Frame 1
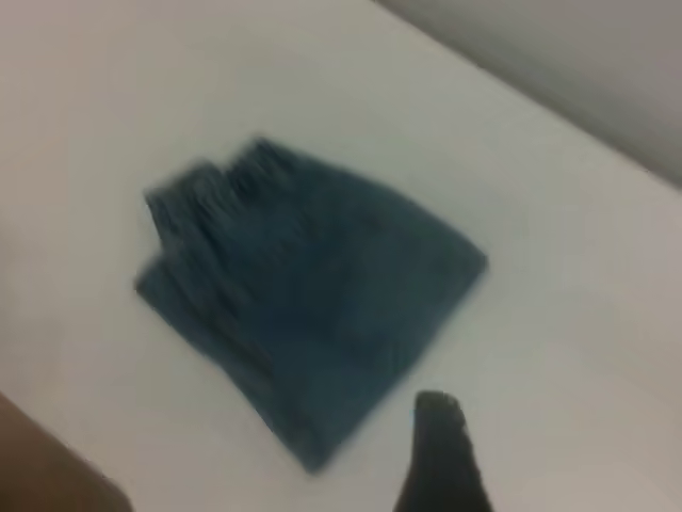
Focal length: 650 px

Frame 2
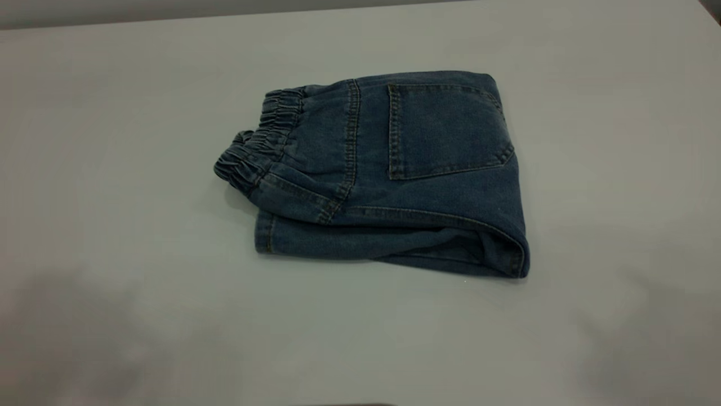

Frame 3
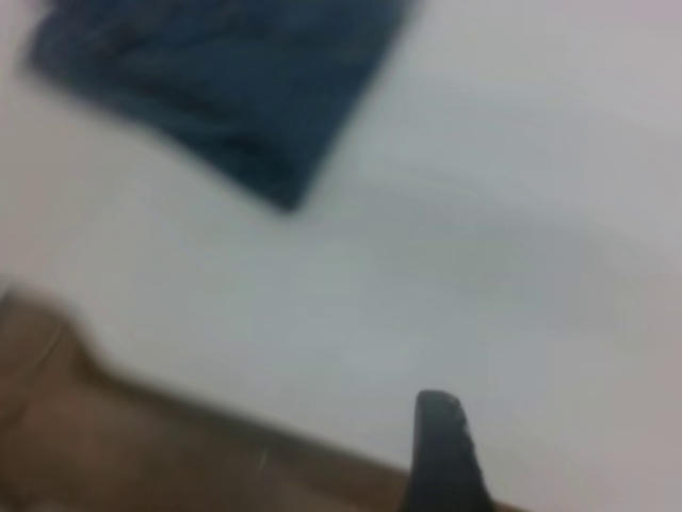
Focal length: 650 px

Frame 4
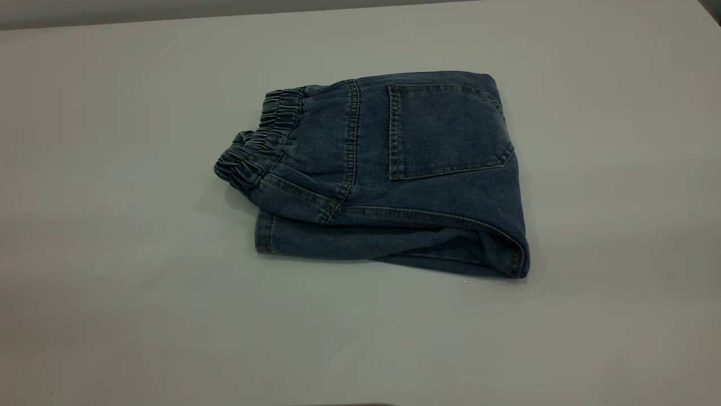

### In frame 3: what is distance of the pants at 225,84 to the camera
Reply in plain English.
0.458 m from the camera.

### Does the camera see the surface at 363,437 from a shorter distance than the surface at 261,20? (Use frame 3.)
Yep.

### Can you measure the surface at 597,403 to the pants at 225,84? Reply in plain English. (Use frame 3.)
They're about 0.320 m apart.

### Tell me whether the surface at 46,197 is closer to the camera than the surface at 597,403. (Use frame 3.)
Nope.

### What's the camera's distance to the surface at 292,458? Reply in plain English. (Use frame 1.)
Around 0.563 m.

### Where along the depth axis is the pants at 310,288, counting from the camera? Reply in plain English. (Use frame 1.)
It's roughly 0.619 m from the lens.

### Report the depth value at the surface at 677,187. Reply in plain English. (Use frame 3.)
Maybe 0.426 m.

